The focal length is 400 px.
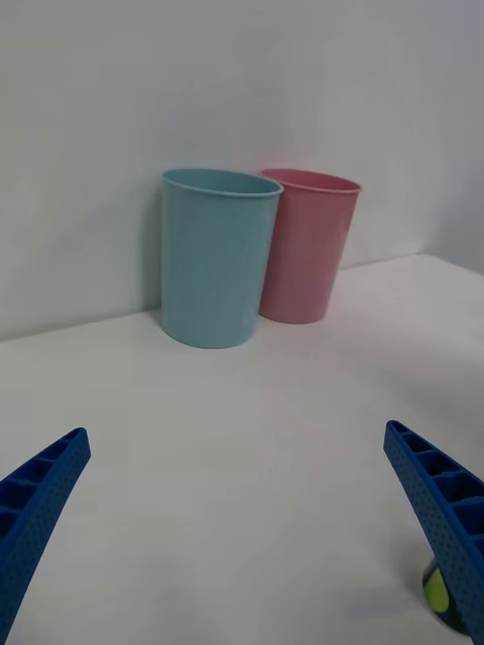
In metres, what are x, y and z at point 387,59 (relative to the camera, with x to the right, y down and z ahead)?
(0.264, -0.475, 0.704)

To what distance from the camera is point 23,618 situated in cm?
26.9

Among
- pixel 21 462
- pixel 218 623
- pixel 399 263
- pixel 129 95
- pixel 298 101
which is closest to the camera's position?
pixel 218 623

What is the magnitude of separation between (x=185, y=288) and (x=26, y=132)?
0.257 m

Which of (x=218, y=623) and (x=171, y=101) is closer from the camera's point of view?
(x=218, y=623)

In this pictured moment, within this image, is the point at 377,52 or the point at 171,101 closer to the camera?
the point at 171,101

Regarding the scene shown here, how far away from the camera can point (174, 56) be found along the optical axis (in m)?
0.500

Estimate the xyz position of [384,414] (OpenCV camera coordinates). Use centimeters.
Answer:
(18.0, 11.3, 49.4)

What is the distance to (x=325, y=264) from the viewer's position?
0.627 metres

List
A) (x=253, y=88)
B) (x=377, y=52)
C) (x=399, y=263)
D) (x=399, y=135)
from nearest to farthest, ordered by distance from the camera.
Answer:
(x=253, y=88), (x=377, y=52), (x=399, y=135), (x=399, y=263)

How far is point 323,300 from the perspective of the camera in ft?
2.208

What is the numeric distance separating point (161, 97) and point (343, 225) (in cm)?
31.1

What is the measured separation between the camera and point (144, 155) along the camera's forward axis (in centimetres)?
53.8

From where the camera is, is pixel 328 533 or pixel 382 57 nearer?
pixel 328 533

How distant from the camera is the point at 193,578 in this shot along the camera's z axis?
30.1 centimetres

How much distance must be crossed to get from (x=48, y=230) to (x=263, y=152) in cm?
35.4

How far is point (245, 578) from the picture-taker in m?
0.305

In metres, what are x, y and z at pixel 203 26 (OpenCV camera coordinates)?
(-0.048, -0.382, 0.502)

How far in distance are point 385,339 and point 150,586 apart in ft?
1.680

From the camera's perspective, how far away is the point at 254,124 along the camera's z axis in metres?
0.612

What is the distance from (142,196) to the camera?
1.850ft

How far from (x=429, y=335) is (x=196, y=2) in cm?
60.3

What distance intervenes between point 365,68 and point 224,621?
0.805 metres
